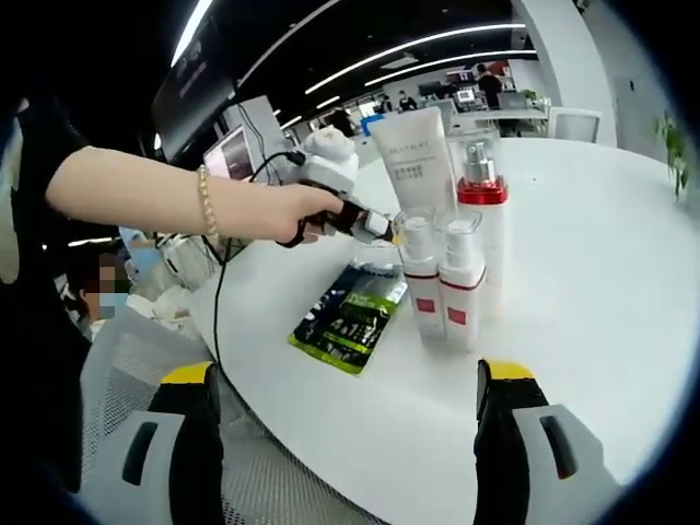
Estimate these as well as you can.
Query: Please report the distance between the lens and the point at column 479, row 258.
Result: about 12.8 cm
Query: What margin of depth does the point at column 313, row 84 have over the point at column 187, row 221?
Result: about 387.0 cm
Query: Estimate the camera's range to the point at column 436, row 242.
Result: about 14.1 cm
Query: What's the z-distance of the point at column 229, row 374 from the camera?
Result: about 25.7 cm
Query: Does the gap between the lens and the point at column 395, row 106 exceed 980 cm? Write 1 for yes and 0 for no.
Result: 0
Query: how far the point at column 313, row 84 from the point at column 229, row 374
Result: about 565.7 cm
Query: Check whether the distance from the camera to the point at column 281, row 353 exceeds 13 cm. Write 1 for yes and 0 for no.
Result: 1
